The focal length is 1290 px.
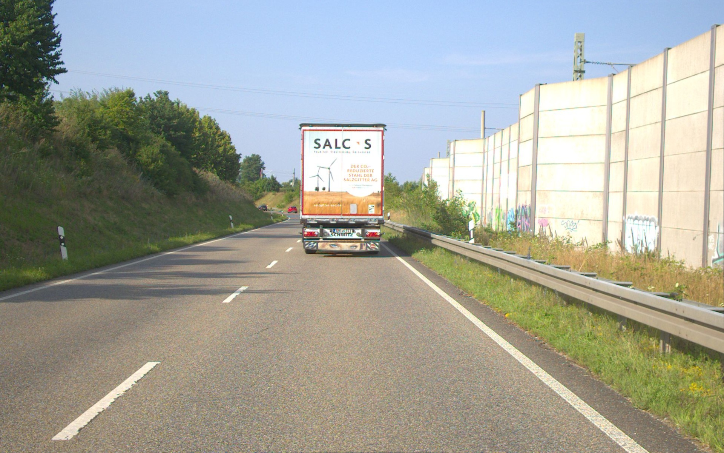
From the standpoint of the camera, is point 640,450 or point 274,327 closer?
point 640,450

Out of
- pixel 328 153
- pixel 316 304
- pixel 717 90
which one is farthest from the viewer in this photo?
pixel 328 153

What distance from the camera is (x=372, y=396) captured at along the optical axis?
10.7m

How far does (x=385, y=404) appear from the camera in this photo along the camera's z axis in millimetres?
10298

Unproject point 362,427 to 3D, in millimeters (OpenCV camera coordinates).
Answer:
(18, 1451, 9183)

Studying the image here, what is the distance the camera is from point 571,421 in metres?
9.53

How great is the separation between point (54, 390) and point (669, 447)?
17.1 ft

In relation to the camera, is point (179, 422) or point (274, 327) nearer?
point (179, 422)

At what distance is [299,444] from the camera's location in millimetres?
8441

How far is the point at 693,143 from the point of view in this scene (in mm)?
34621

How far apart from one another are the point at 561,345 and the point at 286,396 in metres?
4.43

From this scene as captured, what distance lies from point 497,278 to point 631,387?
14427 millimetres

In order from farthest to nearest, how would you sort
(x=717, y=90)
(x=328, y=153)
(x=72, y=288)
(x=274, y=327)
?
1. (x=328, y=153)
2. (x=717, y=90)
3. (x=72, y=288)
4. (x=274, y=327)

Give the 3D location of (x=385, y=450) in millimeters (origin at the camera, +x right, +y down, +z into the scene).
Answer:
(165, 1461, 8329)

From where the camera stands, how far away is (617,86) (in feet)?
148

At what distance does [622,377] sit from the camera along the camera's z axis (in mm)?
11092

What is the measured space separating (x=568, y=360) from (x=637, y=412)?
344 cm

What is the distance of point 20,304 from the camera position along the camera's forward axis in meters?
20.4

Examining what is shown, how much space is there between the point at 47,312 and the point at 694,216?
67.5 feet

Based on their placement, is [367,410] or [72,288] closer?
[367,410]

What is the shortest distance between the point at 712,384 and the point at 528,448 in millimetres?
3099

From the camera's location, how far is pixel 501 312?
63.6 ft

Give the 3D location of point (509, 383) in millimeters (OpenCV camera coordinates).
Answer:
(1335, 1432, 11535)
